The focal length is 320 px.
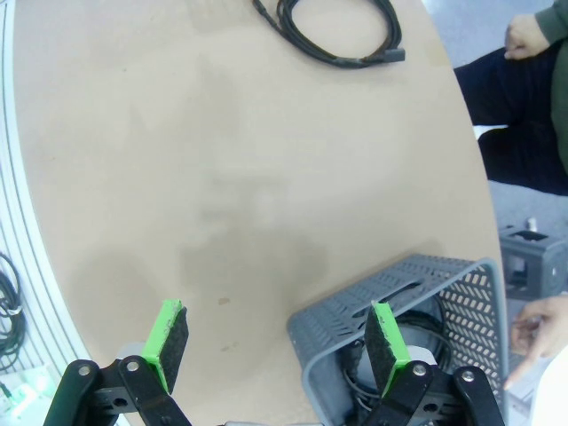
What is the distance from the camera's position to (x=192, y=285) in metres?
0.347

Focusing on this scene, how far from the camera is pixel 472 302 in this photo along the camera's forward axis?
326 mm

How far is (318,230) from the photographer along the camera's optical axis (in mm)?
369

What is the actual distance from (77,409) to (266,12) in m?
0.412

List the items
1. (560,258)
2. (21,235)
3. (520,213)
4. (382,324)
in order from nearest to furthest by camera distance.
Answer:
(382,324), (21,235), (560,258), (520,213)

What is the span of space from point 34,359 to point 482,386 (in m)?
0.680

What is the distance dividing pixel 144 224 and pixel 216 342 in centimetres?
15.9

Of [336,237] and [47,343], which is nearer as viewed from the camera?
[336,237]

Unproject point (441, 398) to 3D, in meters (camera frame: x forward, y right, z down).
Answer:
(0.080, 0.048, 0.055)

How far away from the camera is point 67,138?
0.311m

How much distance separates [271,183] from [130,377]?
0.293 metres

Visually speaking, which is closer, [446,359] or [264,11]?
[264,11]

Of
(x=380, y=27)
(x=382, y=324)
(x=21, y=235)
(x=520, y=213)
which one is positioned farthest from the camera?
(x=520, y=213)

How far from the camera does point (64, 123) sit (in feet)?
1.015

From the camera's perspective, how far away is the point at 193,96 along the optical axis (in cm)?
33.6

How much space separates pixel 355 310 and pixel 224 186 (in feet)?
0.622

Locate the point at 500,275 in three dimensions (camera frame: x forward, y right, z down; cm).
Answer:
(43.2, 34.8, 8.9)

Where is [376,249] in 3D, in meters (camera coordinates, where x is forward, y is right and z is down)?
(0.384, 0.113, 0.036)

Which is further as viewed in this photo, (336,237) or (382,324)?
(336,237)

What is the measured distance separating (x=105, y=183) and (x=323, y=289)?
0.282m

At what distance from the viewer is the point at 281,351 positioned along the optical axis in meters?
0.369

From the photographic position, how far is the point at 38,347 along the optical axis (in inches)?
17.22

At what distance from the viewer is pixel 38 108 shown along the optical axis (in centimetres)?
30.0
